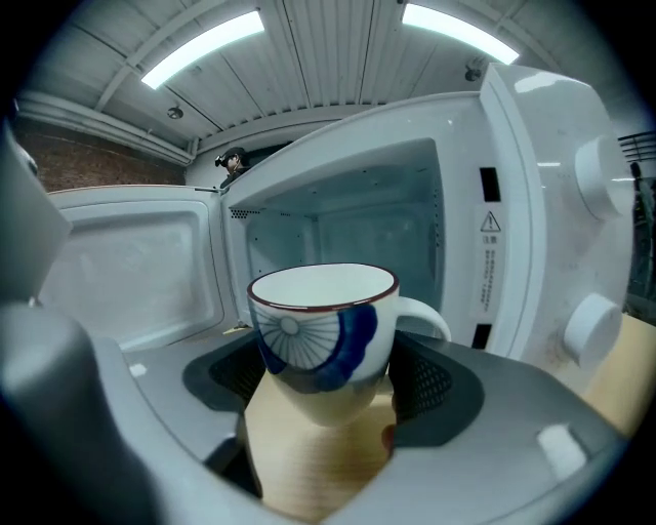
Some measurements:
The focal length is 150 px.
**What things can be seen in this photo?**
A patterned mug held between gripper jaws, an open white microwave, and ceiling lights are in view.

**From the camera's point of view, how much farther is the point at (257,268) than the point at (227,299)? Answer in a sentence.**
It's 0.056 meters deeper.

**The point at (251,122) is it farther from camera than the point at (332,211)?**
Yes

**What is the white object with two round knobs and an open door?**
A microwave

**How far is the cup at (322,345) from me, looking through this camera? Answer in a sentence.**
I'd estimate 0.068 meters.

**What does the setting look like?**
It looks like an indoor space with a white ribbed ceiling, long bright lights and a light wood surface below.

